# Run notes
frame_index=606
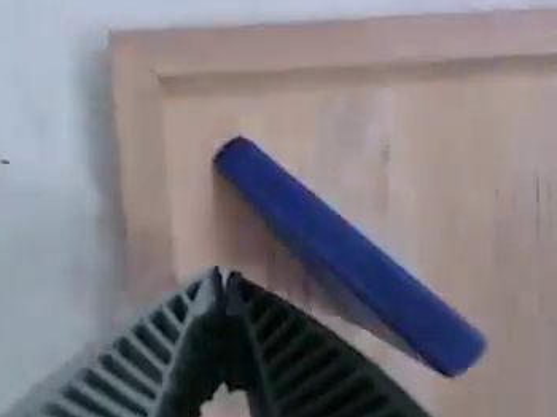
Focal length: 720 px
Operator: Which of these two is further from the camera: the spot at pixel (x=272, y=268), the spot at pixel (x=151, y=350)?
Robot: The spot at pixel (x=272, y=268).
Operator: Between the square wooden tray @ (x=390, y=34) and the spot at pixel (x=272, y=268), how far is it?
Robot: 0.058 meters.
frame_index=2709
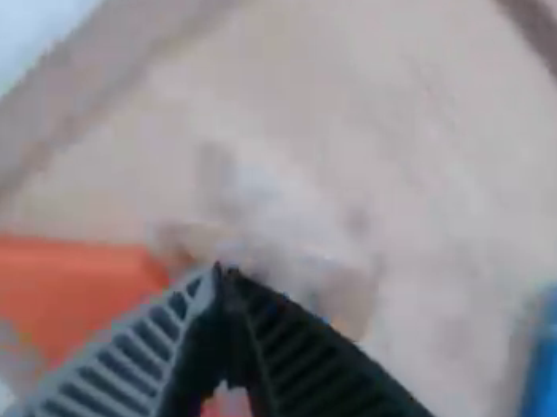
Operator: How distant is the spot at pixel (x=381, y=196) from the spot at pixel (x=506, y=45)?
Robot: 0.033 meters.
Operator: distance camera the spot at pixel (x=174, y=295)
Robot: 0.117 meters.
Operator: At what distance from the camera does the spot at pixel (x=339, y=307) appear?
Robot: 0.136 meters.
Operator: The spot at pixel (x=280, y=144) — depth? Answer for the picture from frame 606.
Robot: 0.156 meters.
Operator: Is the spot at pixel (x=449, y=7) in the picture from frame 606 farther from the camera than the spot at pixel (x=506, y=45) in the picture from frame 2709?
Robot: Yes.
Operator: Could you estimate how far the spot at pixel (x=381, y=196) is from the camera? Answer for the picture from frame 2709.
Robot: 0.128 meters.
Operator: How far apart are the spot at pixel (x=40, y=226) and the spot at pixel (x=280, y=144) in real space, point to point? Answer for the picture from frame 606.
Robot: 0.053 meters.
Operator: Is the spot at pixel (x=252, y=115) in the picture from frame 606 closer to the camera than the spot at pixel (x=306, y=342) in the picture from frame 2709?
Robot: No.
